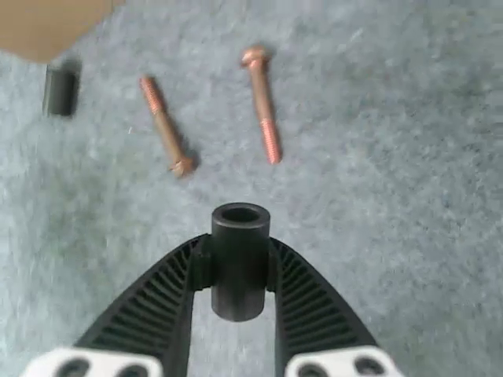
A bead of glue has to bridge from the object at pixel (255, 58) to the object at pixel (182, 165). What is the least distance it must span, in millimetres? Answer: 51 millimeters.
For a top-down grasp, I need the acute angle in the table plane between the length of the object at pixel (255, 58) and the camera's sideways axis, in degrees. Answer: 83°.
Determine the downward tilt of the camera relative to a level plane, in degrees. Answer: 77°.
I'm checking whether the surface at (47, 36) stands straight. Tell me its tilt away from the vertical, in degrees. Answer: 0°.
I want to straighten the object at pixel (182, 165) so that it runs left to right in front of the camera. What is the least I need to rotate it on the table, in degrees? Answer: 62°.
